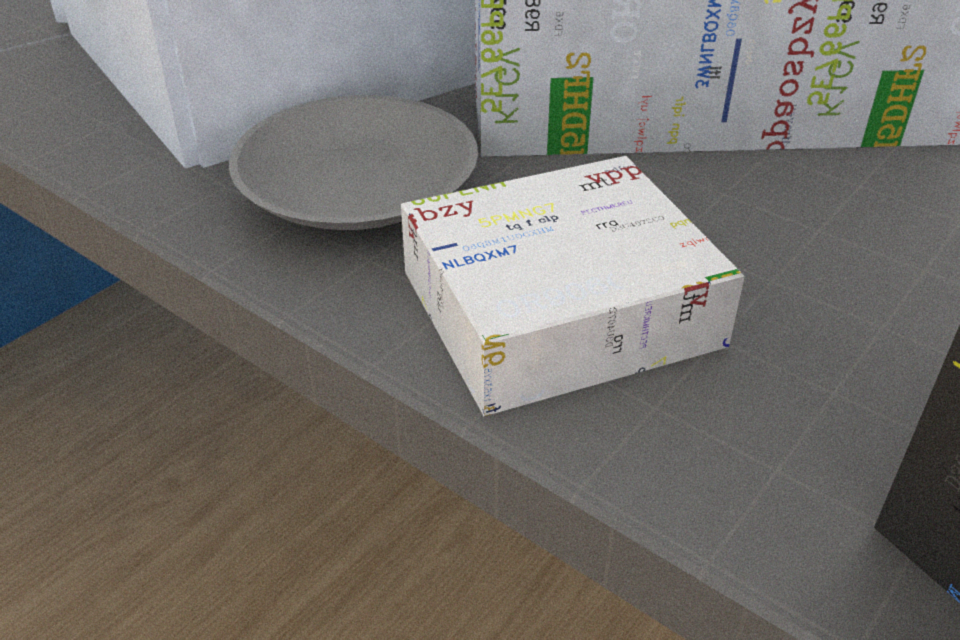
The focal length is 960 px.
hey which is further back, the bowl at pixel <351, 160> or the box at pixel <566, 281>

The bowl.

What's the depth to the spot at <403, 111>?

Approx. 383 mm.

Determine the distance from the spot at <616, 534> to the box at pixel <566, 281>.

Approx. 72 mm.

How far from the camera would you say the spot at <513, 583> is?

Approx. 946 mm.

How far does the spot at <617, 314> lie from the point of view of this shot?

Approx. 267 mm.

